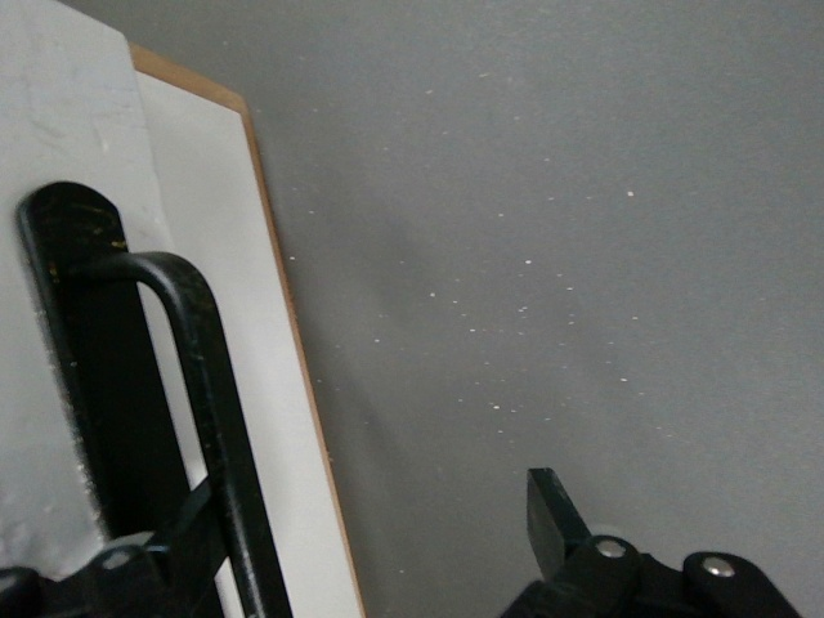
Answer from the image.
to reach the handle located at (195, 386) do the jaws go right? No
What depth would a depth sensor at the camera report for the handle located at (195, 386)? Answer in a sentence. From the lens, the handle located at (195, 386) is about 4.7 in away.
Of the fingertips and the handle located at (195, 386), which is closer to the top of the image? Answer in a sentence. The handle located at (195, 386) is closer to the top edge than the fingertips.
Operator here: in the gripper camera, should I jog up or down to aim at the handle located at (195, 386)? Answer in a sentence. As shown by the wrist cam, the gripper reaches the handle located at (195, 386) in aim by moving up.
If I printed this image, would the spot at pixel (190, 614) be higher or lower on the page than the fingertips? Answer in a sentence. In the image, the spot at pixel (190, 614) appears lower than the fingertips.
